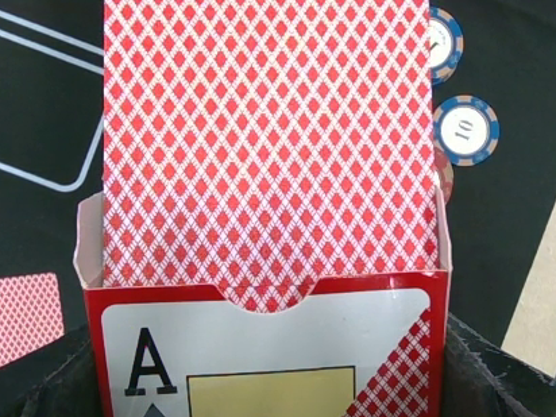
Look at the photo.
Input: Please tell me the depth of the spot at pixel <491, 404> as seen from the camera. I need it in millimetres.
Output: About 88 mm.
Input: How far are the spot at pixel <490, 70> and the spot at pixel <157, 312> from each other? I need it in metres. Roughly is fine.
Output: About 0.28 m.
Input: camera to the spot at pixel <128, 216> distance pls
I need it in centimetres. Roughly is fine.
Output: About 11 cm.
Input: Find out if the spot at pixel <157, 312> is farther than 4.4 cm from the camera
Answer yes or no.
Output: Yes.
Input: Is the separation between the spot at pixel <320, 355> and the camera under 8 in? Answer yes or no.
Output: Yes.
